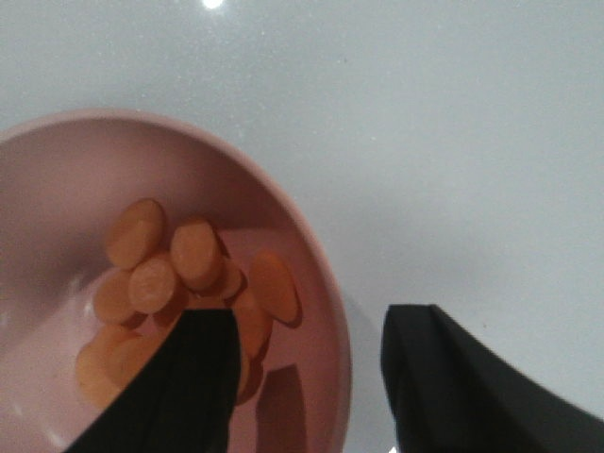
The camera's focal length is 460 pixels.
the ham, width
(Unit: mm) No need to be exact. Around 18 mm.
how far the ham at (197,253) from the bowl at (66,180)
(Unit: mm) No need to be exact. Around 49 mm.
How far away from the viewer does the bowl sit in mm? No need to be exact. Around 155 mm.
